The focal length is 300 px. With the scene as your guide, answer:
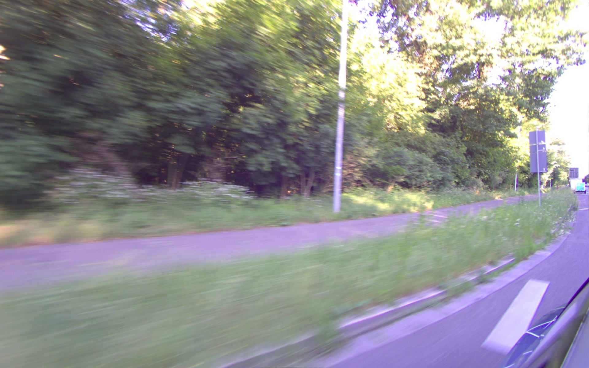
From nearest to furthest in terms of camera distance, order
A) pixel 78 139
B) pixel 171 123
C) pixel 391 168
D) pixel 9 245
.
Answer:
pixel 9 245 < pixel 78 139 < pixel 171 123 < pixel 391 168

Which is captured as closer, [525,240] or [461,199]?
[525,240]

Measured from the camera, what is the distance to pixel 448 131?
23.0m

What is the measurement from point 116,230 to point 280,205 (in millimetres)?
4713

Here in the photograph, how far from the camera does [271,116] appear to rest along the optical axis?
867 cm

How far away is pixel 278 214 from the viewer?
8.28 m

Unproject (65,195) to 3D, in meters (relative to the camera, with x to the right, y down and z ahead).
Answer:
(-5.03, 0.31, 6.81)

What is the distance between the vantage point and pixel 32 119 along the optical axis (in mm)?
6661

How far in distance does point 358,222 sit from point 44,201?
26.0ft

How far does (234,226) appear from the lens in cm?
747

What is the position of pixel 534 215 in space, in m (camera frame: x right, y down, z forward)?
(7.33, 1.00, 9.15)

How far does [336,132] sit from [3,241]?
8533mm

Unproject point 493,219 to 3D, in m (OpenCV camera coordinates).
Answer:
(5.43, 0.99, 8.15)

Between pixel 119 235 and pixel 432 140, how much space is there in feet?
73.5

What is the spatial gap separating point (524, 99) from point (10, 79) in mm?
25597

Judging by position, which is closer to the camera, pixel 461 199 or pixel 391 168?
pixel 391 168

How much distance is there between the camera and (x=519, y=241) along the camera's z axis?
686 cm

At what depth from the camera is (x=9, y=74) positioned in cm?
528

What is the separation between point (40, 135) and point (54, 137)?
0.67 m

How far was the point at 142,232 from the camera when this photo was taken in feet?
20.6

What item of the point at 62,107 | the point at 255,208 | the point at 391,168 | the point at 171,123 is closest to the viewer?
the point at 62,107

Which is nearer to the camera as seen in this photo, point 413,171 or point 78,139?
point 78,139

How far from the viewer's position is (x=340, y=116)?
9964mm
